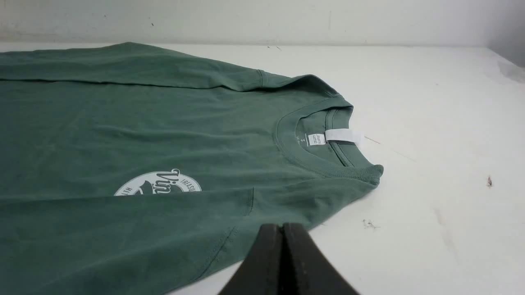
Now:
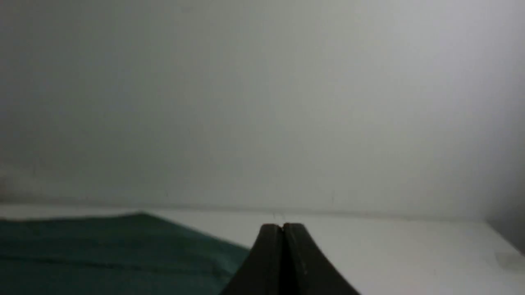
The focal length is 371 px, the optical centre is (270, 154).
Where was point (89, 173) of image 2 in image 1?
[67, 3]
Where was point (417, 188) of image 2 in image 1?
[418, 9]
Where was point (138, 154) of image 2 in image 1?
out of view
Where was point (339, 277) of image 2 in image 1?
on the gripper
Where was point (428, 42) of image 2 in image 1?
out of view
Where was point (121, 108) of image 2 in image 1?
out of view
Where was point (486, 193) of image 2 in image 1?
[489, 12]
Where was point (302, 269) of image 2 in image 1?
on the gripper
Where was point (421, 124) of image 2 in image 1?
out of view
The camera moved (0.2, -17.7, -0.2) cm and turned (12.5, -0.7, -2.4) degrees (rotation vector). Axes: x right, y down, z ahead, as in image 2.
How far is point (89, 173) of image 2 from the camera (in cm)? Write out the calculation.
In image 1: (67, 3)
Lens distortion: small
Without the rotation = (67, 3) rotated by (-12.5, 0.7, 2.4) degrees = (90, 84)
Parallax in y = 84 - 173 = -89 px
Pixels from centre = 84 - 154 = -70 px
Depth = (focal length * move down - pixels from centre * move ahead) / parallax = (371 * (-17.7) - (-70) * (-0.2)) / (-89) = (-6566.7 - 14) / (-89) = -6580.7 / (-89) = 73.9 cm
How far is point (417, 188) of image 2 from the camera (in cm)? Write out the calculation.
In image 1: (418, 9)
Lens distortion: small
Without the rotation = (418, 9) rotated by (-12.5, 0.7, 2.4) degrees = (419, 102)
Parallax in y = 102 - 188 = -86 px
Pixels from centre = 102 - 154 = -52 px
Depth = (focal length * move down - pixels from centre * move ahead) / parallax = (371 * (-17.7) - (-52) * (-0.2)) / (-86) = (-6566.7 - 10.4) / (-86) = -6577.1 / (-86) = 76.5 cm
